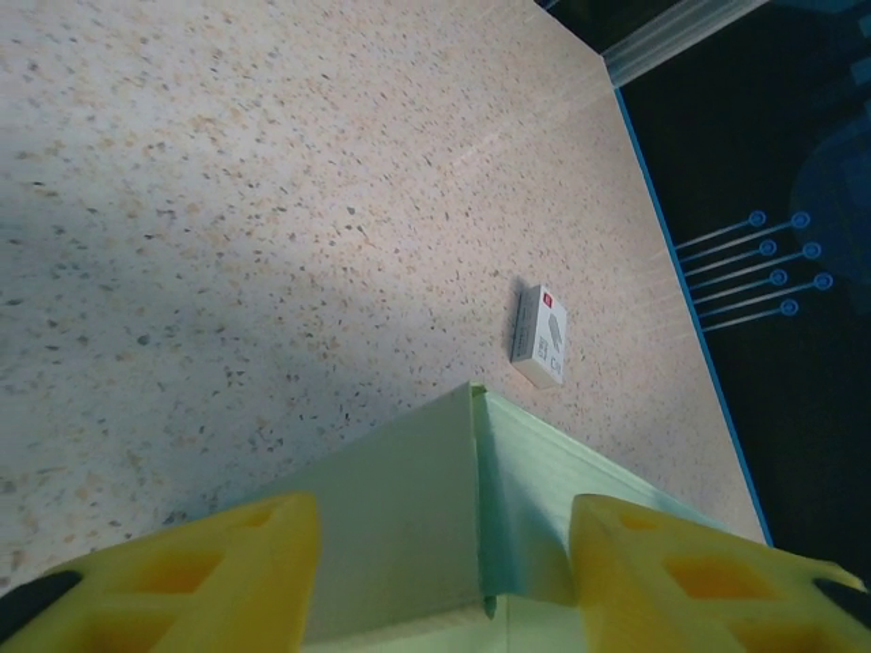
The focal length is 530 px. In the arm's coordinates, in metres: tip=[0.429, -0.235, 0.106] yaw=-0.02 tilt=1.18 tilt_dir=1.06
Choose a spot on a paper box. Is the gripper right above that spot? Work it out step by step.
Paper box: at (408, 531)
Where the gripper would land: (442, 520)
Error right in the picture: about 0.000 m
Error up in the picture: about -0.002 m
Picture right, in the arm's axes = (cos(yaw), sin(yaw)) = (cos(-0.02), sin(-0.02)) = (1.000, -0.020)
Picture up, in the arm's axes = (-sin(yaw), cos(yaw)) = (0.020, 1.000)
Move = error right * picture right + error up * picture up = 0.000 * (1.000, -0.020) + (-0.002) * (0.020, 1.000) = (0.000, -0.002) m
Goal = tip + move = (0.429, -0.235) + (0.000, -0.002) = (0.429, -0.237) m
Length of the move = sqrt(0.000^2 + (-0.002)^2) = 0.002 m
Lined up (within 0.02 m)? 0.002 < 0.02, so yes
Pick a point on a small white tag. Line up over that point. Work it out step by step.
Small white tag: at (540, 333)
Where the gripper would land: (442, 520)
Error right in the picture: about 0.166 m
Error up in the picture: about 0.124 m
Picture right, in the arm's axes = (cos(yaw), sin(yaw)) = (cos(-0.02), sin(-0.02)) = (1.000, -0.020)
Picture up, in the arm's axes = (-sin(yaw), cos(yaw)) = (0.020, 1.000)
Move = error right * picture right + error up * picture up = 0.166 * (1.000, -0.020) + 0.124 * (0.020, 1.000) = (0.168, 0.121) m
Goal = tip + move = (0.429, -0.235) + (0.168, 0.121) = (0.597, -0.114) m
Length of the move = sqrt(0.168^2 + 0.121^2) = 0.207 m
Already lined up (within 0.02 m)? 0.207 >= 0.02, so no
